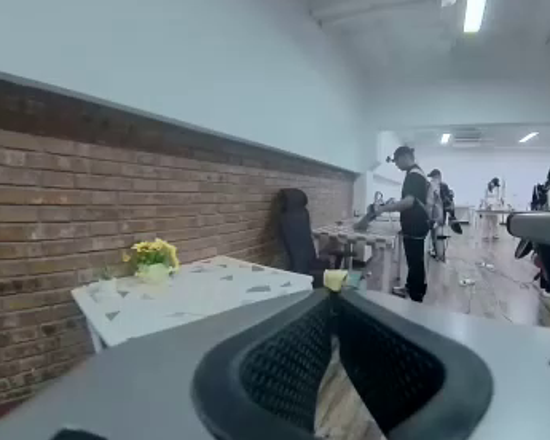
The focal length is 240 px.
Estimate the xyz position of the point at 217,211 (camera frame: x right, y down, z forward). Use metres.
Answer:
(-0.331, -0.047, 1.420)

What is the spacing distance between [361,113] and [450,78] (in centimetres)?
140.0

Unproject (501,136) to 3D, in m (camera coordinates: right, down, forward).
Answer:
(4.708, -1.614, 3.394)

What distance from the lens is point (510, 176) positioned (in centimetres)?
353.9

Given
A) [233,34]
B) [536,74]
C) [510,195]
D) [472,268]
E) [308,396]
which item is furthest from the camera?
[510,195]

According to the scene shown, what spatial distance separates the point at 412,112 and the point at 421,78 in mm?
533

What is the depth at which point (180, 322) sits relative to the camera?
0.725 meters

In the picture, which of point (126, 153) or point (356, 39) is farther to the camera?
point (356, 39)

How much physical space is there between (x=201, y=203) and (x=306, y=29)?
170.8 centimetres

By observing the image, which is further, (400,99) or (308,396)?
(400,99)

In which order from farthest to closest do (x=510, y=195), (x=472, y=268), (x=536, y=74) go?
(x=510, y=195), (x=472, y=268), (x=536, y=74)

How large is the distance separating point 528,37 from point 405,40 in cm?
169.7

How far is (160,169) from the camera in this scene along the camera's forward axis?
1.107 meters

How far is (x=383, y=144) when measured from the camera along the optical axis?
10.901ft

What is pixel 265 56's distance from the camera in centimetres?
134.6

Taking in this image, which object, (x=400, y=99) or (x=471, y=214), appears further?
(x=471, y=214)

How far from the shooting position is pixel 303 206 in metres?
1.969

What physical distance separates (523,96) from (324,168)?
2.896 meters

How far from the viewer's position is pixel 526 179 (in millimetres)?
3331

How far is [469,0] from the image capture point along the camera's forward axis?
105.3 centimetres

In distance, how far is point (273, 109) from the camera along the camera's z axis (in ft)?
4.902

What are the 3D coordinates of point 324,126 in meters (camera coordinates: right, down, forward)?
(0.447, -0.882, 2.118)

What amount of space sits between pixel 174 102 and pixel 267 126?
2.138ft
